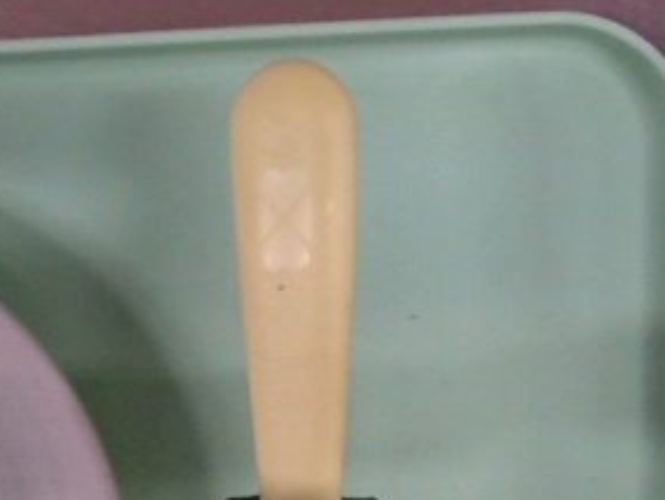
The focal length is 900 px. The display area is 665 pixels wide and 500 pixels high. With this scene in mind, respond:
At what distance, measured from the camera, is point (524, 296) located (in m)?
0.234

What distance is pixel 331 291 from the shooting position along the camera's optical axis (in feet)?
0.425

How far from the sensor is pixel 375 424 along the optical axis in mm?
244

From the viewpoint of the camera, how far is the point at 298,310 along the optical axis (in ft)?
0.426

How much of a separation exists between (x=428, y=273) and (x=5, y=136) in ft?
0.379

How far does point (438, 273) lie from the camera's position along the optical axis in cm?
23.4

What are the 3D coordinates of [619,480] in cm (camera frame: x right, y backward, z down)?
(7.8, -24.2, 6.2)

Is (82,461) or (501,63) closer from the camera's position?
(501,63)

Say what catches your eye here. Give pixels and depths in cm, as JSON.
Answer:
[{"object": "fork", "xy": [294, 270], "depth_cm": 12.7}]

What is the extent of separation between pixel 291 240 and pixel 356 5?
11.5 centimetres

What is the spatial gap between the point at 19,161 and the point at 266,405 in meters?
0.129

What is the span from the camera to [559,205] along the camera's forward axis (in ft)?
0.747

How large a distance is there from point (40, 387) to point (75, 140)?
0.222ft

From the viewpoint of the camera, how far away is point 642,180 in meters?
0.225

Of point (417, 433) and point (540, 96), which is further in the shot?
point (417, 433)

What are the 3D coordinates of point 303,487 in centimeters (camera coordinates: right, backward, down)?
(-0.4, -14.3, 3.7)

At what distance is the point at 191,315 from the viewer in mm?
241
